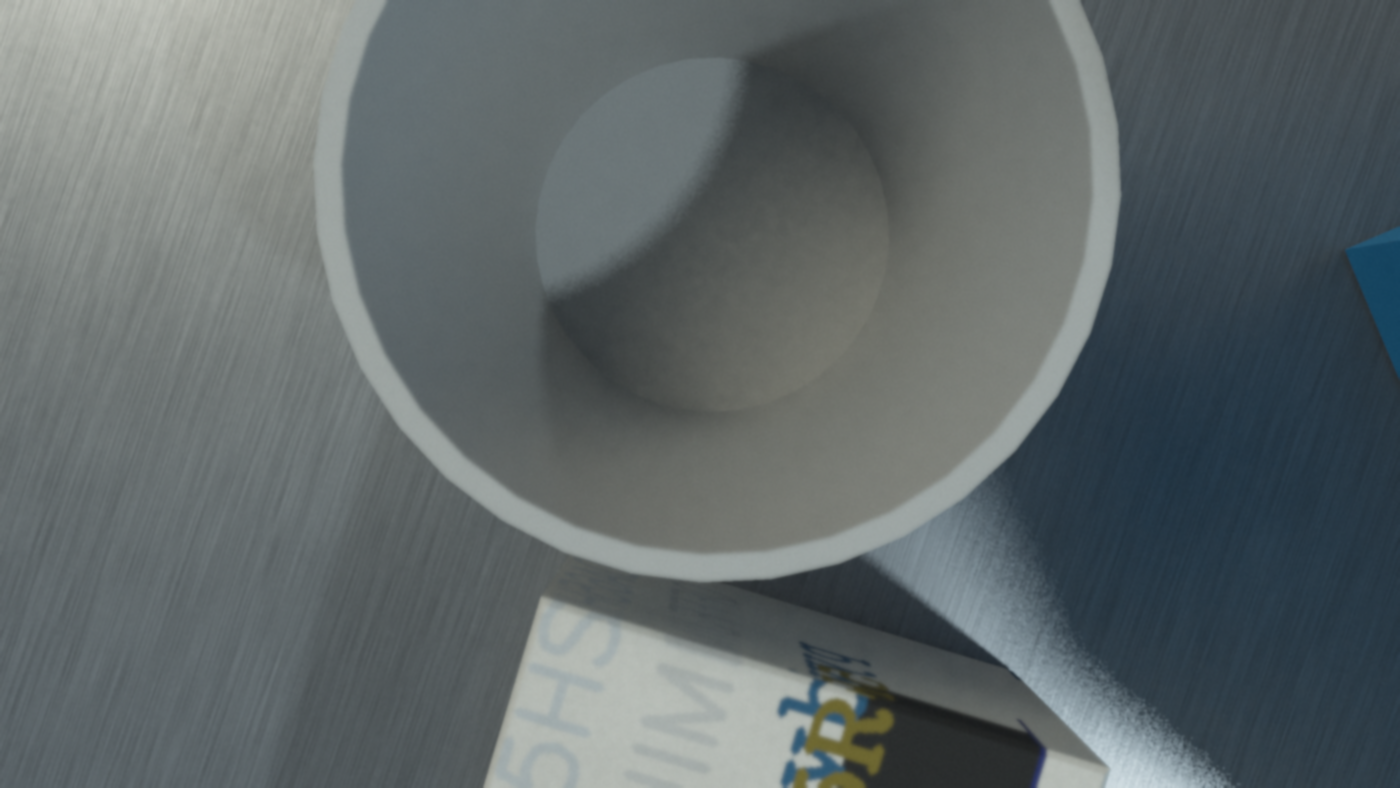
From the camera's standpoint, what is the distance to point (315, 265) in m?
0.265

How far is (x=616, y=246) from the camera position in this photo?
0.261 m

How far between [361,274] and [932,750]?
89 millimetres

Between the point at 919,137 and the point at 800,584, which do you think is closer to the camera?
the point at 919,137

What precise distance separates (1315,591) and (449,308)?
0.149 meters

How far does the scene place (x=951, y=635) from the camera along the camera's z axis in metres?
0.266

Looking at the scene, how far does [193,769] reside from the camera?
0.267m

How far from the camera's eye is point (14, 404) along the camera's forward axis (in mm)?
266

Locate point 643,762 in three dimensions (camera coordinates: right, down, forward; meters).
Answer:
(-0.007, 0.045, 0.201)

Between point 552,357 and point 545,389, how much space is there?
0.055ft

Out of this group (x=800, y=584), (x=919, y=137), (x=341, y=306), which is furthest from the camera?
(x=800, y=584)

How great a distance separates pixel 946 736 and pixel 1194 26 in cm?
12.9

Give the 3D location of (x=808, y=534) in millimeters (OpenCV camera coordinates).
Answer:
(12, 16, 185)

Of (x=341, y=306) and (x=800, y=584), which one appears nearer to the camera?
(x=341, y=306)

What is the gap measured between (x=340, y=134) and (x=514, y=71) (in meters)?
0.050

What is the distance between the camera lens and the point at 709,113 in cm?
26.0

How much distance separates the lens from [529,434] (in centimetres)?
20.5

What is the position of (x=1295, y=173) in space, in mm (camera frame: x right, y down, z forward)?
(96, -36, 265)

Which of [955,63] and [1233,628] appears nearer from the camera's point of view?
[955,63]

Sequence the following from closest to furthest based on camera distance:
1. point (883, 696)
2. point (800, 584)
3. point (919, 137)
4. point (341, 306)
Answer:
point (341, 306) < point (883, 696) < point (919, 137) < point (800, 584)

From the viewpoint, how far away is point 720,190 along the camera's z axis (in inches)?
10.26

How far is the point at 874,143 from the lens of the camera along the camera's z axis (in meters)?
0.256

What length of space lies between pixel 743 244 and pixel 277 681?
0.339 feet
